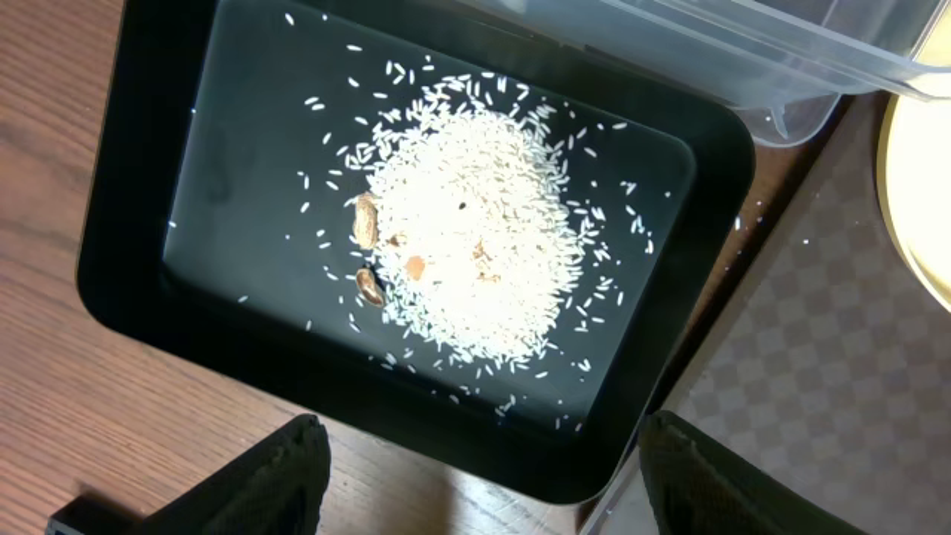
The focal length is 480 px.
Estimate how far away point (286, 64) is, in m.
0.24
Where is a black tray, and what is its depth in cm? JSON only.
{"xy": [167, 275], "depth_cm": 26.8}
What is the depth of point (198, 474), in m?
0.29
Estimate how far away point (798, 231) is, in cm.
22.6
